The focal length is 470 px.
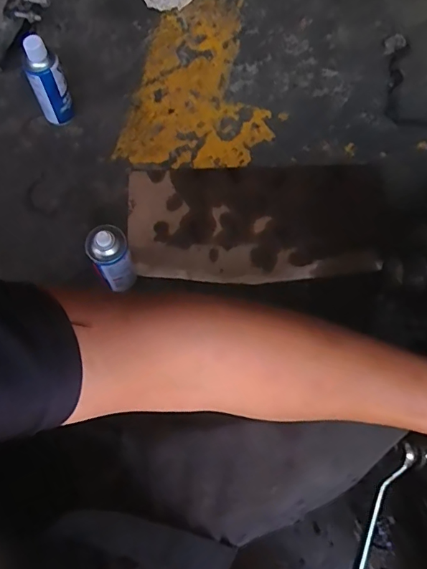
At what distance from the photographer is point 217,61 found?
1012mm

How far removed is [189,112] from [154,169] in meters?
0.153

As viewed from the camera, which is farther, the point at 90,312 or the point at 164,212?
the point at 164,212

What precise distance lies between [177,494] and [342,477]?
189 mm

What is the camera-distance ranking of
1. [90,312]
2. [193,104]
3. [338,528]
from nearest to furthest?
1. [90,312]
2. [338,528]
3. [193,104]

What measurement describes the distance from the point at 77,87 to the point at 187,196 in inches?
13.86

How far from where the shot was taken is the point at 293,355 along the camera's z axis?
300 mm

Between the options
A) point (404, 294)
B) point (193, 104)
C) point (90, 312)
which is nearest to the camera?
point (90, 312)

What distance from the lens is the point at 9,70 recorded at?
0.963 m

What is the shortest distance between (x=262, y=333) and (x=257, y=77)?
84.8cm

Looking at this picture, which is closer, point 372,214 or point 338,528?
point 338,528

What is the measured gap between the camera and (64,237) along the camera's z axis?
90.8 centimetres

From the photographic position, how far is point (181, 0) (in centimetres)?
104.3

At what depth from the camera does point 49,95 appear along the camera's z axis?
858mm

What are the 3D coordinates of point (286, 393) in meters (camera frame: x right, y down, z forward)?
(0.046, 0.070, 0.313)

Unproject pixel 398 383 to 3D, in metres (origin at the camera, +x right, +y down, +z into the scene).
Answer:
(0.125, 0.067, 0.340)

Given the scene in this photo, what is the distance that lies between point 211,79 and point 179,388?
86.4 centimetres

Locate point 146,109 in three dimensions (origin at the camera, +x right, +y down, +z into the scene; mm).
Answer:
(-142, -374, 963)

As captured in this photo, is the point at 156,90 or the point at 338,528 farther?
the point at 156,90

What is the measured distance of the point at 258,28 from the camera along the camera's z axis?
104.4 cm

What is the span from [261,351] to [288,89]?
85.0 cm

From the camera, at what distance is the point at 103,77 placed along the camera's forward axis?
98.0 centimetres

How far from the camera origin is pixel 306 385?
12.20 inches
